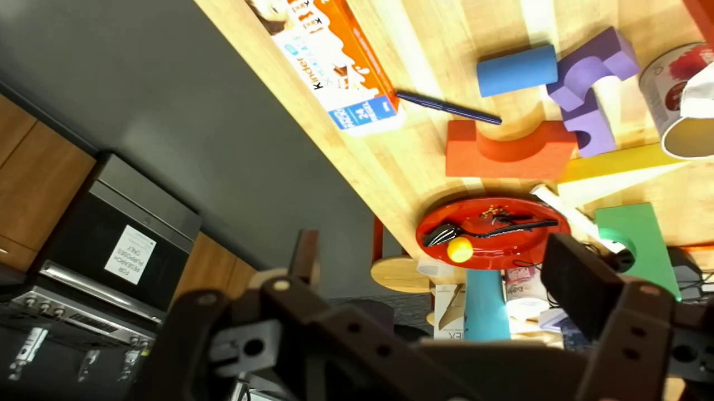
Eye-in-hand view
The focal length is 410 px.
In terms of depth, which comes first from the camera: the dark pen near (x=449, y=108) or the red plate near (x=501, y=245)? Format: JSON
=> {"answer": "dark pen"}
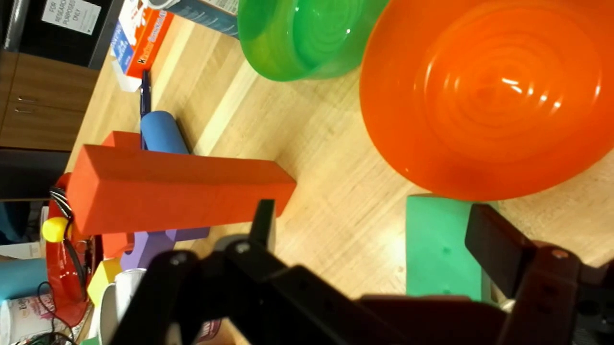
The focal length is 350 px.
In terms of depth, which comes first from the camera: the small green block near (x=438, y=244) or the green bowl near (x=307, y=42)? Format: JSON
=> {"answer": "small green block"}
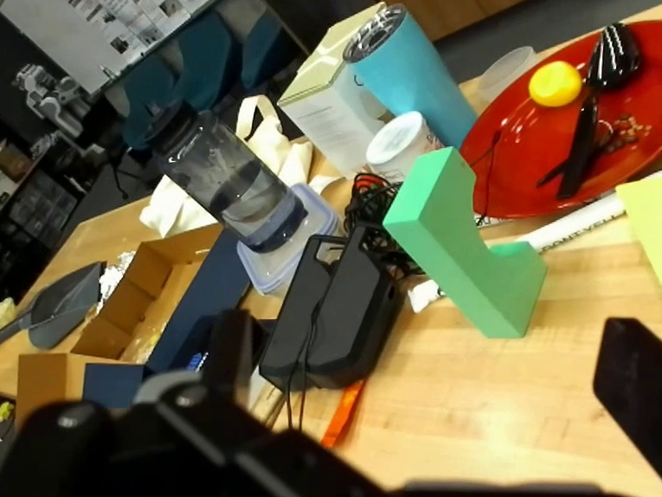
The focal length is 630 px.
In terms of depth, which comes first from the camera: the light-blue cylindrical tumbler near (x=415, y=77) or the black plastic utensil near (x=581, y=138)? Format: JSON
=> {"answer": "black plastic utensil"}
